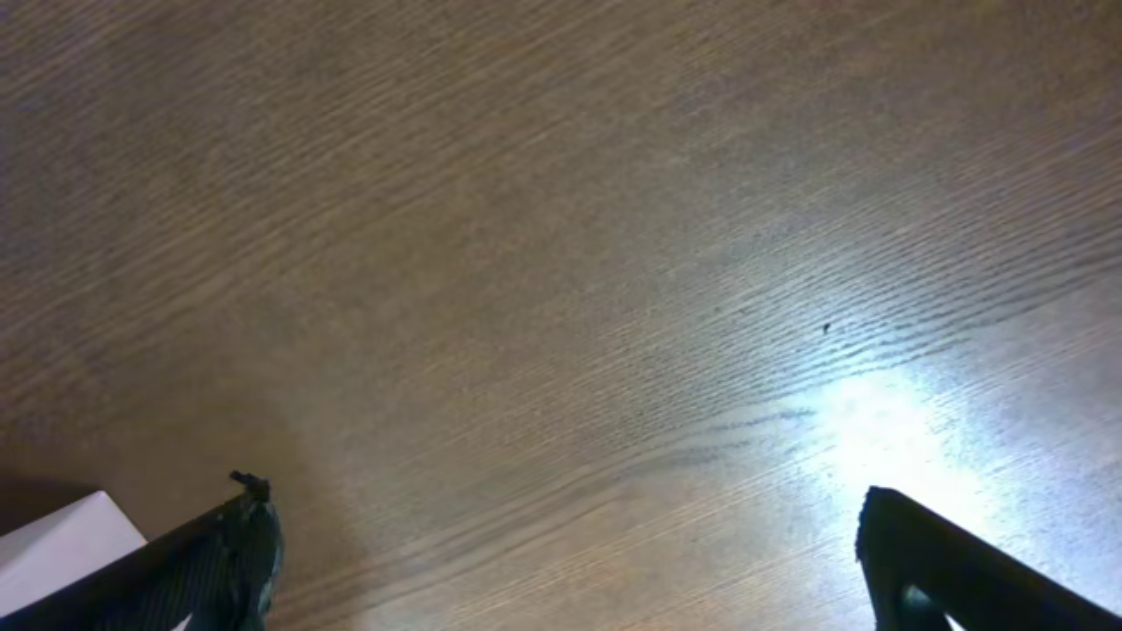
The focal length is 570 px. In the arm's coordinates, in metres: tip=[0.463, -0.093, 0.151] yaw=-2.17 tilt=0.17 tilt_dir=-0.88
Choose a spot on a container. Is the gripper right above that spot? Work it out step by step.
Container: at (63, 537)
Spot straight below the gripper: (540, 298)
Error right in the picture: about -0.207 m
Error up in the picture: about -0.100 m
Picture right, in the arm's axes = (cos(yaw), sin(yaw)) = (cos(-2.17), sin(-2.17)) = (-0.564, -0.826)
Picture up, in the arm's axes = (-sin(yaw), cos(yaw)) = (0.826, -0.564)
Move = error right * picture right + error up * picture up = -0.207 * (-0.564, -0.826) + (-0.100) * (0.826, -0.564) = (0.034, 0.227) m
Target = tip + move = (0.463, -0.093) + (0.034, 0.227) = (0.497, 0.134) m
Distance to move = sqrt(0.034^2 + 0.227^2) = 0.230 m
Lined up (within 0.02 m)? 0.230 >= 0.02, so no
